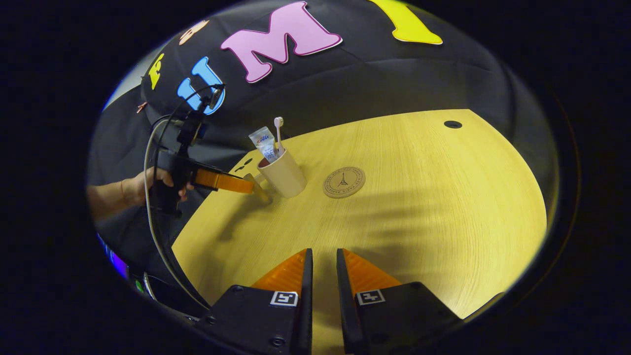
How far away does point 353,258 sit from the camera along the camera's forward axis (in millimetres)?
122

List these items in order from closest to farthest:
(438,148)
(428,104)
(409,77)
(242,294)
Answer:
(242,294), (438,148), (409,77), (428,104)

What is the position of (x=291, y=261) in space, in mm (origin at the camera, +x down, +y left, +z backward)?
(77, 22, -119)

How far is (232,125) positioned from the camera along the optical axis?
657 millimetres

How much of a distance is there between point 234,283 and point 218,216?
302mm

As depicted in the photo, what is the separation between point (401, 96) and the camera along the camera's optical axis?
15.72 inches

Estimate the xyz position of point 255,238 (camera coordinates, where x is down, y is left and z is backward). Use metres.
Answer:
(0.136, 0.131, -0.301)

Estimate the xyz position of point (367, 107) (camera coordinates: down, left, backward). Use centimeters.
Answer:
(-29.5, -17.6, -48.1)

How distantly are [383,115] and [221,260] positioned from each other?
70.3 cm

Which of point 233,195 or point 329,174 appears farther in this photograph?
point 233,195

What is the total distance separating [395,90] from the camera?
0.388 metres

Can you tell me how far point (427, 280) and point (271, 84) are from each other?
68.4cm

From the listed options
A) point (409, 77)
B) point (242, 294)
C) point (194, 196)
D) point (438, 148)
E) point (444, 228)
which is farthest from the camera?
point (194, 196)

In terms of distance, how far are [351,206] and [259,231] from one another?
0.205m

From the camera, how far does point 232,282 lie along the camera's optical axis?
8.67 inches

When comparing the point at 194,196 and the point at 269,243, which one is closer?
the point at 269,243

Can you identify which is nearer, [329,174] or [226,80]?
[329,174]

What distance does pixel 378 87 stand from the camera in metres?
0.397

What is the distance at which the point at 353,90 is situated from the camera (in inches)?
16.97

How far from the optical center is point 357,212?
248 mm

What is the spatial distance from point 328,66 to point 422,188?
0.463 metres

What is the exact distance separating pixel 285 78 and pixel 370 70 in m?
0.281

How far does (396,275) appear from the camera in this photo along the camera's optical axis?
0.465ft
